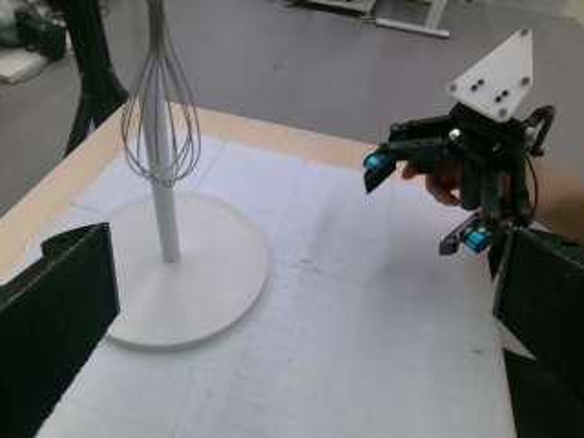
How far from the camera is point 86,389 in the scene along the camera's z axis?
322 millimetres

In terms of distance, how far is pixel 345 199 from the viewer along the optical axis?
0.535 metres

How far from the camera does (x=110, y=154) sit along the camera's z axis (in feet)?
1.859

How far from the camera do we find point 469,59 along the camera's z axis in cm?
255.0

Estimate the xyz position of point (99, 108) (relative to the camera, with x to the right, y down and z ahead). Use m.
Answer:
(-0.648, -0.371, 1.287)

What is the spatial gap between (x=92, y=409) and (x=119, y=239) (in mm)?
176

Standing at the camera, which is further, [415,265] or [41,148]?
[41,148]

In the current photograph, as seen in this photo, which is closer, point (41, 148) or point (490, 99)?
point (490, 99)

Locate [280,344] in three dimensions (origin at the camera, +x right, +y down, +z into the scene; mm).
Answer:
(-12, 119, 377)

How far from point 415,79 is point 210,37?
1220 millimetres

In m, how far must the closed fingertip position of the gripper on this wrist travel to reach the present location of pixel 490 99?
0.263

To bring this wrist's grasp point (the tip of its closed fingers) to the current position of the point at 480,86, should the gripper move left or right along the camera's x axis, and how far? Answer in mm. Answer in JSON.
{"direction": "right", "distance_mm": 143}

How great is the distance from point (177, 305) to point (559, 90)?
2686mm

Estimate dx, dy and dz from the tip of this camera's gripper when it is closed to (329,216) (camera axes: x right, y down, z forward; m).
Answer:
(0.044, -0.011, 0.395)

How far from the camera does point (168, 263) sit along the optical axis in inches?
16.20

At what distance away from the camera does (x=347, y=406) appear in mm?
345

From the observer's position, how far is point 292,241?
1.539ft

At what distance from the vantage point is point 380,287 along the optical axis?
0.439 meters

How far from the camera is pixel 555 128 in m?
2.020

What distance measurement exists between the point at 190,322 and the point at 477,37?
3.156 m

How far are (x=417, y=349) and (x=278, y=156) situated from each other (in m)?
0.323

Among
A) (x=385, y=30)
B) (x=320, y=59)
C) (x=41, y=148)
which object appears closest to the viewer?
(x=41, y=148)

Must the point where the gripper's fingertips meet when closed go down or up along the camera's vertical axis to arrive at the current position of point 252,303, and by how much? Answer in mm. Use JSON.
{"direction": "down", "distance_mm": 77}

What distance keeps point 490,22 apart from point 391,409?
3506mm

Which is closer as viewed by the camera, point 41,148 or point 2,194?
point 2,194

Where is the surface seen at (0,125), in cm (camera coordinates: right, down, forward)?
(-119.1, -38.5, 153.3)

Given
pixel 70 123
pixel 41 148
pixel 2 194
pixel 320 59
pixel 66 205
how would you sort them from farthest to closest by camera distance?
pixel 320 59 → pixel 70 123 → pixel 41 148 → pixel 2 194 → pixel 66 205
